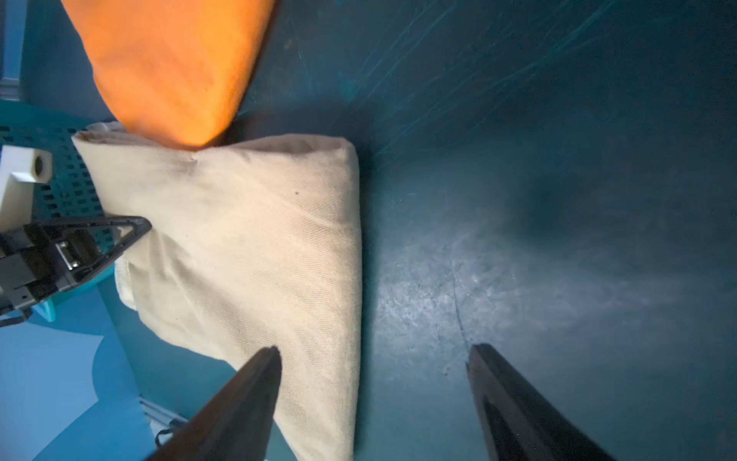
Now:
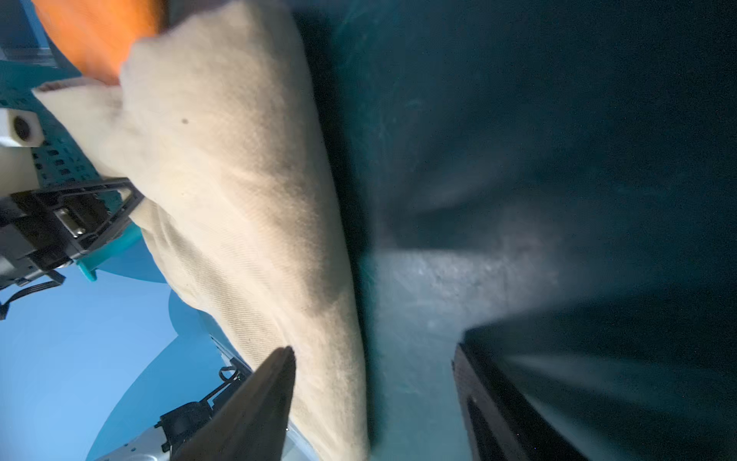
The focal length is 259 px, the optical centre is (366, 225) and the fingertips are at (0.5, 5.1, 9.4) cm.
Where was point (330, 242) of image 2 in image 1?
[358, 265]
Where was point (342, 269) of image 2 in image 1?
[360, 284]
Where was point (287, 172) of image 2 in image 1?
[346, 223]
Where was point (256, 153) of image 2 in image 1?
[335, 212]
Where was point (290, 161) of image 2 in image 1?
[349, 217]
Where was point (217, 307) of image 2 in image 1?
[225, 330]
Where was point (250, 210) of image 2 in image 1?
[320, 242]
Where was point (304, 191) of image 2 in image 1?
[352, 233]
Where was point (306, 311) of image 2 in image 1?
[336, 310]
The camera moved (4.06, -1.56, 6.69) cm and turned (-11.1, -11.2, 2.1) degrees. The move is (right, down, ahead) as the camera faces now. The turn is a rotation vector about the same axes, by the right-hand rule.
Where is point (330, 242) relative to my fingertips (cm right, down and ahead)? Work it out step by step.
In image 1: (358, 265)
Lens distortion: small
With the camera's turn undone = (358, 265) rotated by (11.1, 11.2, -2.1) degrees = (410, 214)
Parallax in x = 410 − 330 = 80 px
Pixels from centre = 410 − 366 = 44 px
Depth = (focal length × move right − pixels from centre × move ahead) / parallax = (259 × 4.06 − 44 × 6.69) / 80 = (1051.54 − 294.36) / 80 = 757.18 / 80 = 9.5 cm
Right of the camera = (x − centre x) × depth / focal length = (330 − 366) × 9.5 / 259 = -1.3 cm
Down from the camera = (y − centre y) × depth / focal length = (242 − 225) × 9.5 / 259 = 0.6 cm
From the fingertips = (right, down, depth) − fingertips = (-1.3, 0.6, 9.5) − (0.5, 5.1, 9.4) = (-1.8, -4.5, 0.1) cm
Between the fingers? no
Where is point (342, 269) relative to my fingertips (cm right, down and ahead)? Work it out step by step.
In image 1: (360, 284)
Lens distortion: small
With the camera's turn undone = (360, 284) rotated by (11.1, 11.2, -2.1) degrees = (412, 232)
Parallax in x = 412 − 342 = 70 px
Pixels from centre = 412 − 366 = 46 px
Depth = (focal length × move right − pixels from centre × move ahead) / parallax = (259 × 4.06 − 46 × 6.69) / 70 = (1051.54 − 307.74) / 70 = 743.8 / 70 = 10.6 cm
Right of the camera = (x − centre x) × depth / focal length = (342 − 366) × 10.6 / 259 = -1.0 cm
Down from the camera = (y − centre y) × depth / focal length = (269 − 225) × 10.6 / 259 = 1.8 cm
From the fingertips = (right, down, depth) − fingertips = (-1.0, 1.8, 10.6) − (0.5, 5.1, 9.4) = (-1.5, -3.3, 1.2) cm
Between the fingers? no
